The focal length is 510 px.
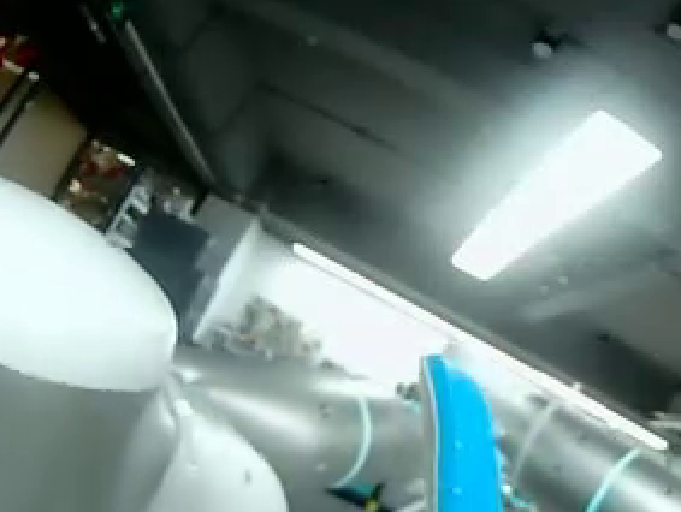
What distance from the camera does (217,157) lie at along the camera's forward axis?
14.984ft

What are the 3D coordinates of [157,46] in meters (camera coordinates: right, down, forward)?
(-1.447, -1.611, 3.474)

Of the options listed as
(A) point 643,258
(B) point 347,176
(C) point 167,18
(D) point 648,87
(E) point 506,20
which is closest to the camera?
(D) point 648,87

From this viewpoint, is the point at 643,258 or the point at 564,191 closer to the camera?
the point at 564,191

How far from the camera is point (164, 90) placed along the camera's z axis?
3735mm

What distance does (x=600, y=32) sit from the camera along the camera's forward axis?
186.6 centimetres

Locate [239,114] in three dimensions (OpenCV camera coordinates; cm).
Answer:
(-90.1, -122.5, 421.7)

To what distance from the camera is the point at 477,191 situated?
3424mm

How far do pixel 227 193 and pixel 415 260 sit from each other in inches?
78.62

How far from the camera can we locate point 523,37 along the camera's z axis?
85.35 inches

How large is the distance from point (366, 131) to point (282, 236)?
1700mm

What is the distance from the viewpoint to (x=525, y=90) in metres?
2.428

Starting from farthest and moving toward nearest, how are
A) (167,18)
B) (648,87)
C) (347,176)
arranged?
1. (347,176)
2. (167,18)
3. (648,87)

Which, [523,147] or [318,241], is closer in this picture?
[523,147]

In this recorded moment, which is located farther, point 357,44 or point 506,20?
point 357,44

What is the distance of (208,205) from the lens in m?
5.066

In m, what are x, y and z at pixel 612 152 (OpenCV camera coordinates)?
(1.018, -0.444, 1.753)

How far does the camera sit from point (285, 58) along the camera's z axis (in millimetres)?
3363

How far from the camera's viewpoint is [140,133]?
15.101 feet

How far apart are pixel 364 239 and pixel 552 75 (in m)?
2.751

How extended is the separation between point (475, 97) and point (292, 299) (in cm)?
273.3

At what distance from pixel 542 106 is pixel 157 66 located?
9.139 feet

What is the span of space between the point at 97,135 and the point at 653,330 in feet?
17.186
